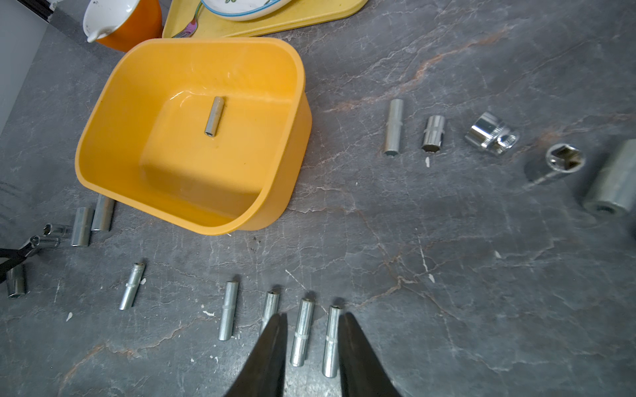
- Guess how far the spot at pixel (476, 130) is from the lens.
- 169 mm
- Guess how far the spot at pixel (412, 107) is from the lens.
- 209 mm
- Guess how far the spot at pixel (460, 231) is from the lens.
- 174 mm
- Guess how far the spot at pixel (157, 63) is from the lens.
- 263 mm
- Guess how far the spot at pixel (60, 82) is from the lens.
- 424 mm
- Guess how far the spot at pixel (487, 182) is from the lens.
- 177 mm
